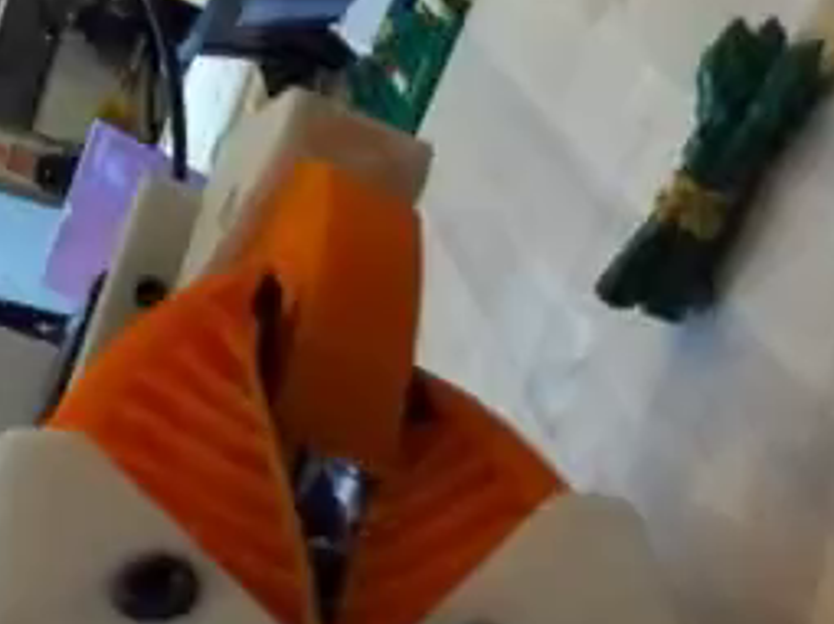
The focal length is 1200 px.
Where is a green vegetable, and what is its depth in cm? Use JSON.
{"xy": [721, 174], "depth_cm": 37.0}
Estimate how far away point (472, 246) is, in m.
0.589
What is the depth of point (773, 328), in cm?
34.6
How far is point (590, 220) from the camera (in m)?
0.475
